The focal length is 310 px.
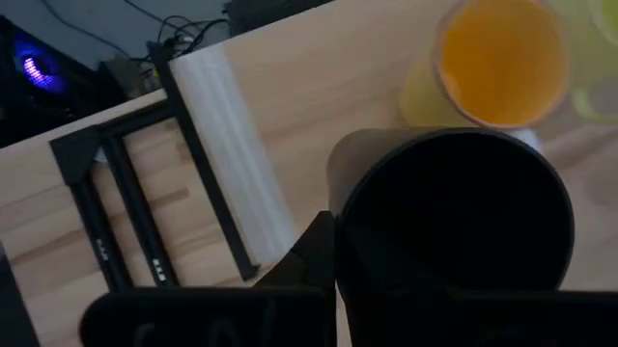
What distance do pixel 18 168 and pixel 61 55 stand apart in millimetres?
567

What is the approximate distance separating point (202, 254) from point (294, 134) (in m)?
0.233

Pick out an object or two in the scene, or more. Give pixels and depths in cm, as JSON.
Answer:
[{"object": "orange-inside mug", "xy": [502, 58], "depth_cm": 20.2}]

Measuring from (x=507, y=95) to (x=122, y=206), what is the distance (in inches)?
17.33

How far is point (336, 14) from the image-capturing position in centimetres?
28.9

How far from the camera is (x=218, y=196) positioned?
24.9 centimetres

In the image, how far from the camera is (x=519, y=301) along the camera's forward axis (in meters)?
0.035

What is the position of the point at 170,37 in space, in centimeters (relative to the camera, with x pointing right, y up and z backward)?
(-55.7, 55.4, -123.1)

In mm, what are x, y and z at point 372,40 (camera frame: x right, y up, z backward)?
(57, 126, -287)

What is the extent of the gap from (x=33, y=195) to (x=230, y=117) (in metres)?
0.324

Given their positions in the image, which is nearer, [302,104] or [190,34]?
[302,104]

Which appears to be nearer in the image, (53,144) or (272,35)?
(272,35)

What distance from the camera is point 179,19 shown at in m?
1.215

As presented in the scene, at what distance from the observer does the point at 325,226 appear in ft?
0.300

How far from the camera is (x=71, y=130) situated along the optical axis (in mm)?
409

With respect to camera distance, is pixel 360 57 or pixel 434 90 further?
pixel 360 57

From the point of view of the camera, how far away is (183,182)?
16.32 inches

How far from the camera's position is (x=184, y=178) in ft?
1.361
